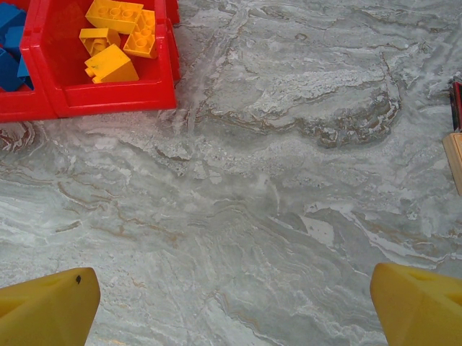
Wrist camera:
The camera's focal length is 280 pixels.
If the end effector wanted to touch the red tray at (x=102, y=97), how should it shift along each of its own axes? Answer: 0.126 m left; 0.023 m up; 0.208 m forward
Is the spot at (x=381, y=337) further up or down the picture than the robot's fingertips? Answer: Down
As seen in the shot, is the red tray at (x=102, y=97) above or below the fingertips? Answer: Above
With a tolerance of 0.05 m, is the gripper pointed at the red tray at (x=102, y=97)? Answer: No
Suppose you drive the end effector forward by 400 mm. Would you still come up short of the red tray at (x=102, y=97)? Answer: No
